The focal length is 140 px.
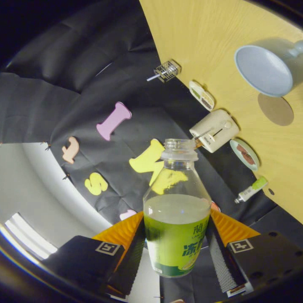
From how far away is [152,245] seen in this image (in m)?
0.102

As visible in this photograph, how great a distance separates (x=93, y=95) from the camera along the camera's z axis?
823 millimetres

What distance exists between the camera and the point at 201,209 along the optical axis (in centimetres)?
9.5

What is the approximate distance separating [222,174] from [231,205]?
30.1cm

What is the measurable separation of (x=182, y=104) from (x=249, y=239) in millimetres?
773

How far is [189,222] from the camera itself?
9.0 cm

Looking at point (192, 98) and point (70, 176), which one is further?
point (70, 176)

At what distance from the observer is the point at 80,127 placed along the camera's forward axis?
87.4cm

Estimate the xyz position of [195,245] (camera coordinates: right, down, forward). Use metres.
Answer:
(0.037, 0.104, 0.093)

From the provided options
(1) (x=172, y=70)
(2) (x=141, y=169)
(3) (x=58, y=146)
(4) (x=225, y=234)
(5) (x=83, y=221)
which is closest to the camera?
(4) (x=225, y=234)

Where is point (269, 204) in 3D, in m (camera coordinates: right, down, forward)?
(0.890, 0.480, 0.656)

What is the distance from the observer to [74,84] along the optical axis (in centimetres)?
76.7

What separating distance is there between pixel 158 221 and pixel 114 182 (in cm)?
85.5

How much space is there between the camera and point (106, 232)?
89mm

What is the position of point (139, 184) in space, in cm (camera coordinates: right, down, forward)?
(-8.3, 24.5, 86.0)

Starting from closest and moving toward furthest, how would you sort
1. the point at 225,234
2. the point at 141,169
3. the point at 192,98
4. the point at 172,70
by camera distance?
the point at 225,234, the point at 172,70, the point at 192,98, the point at 141,169

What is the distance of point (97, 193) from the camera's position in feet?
3.090

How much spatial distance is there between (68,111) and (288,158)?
1337 mm

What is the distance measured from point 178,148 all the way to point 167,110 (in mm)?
690

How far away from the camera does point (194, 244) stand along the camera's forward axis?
0.092 meters

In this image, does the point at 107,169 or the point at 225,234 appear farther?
the point at 107,169

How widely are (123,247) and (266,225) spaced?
109.8 cm

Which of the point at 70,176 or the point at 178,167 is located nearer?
the point at 178,167
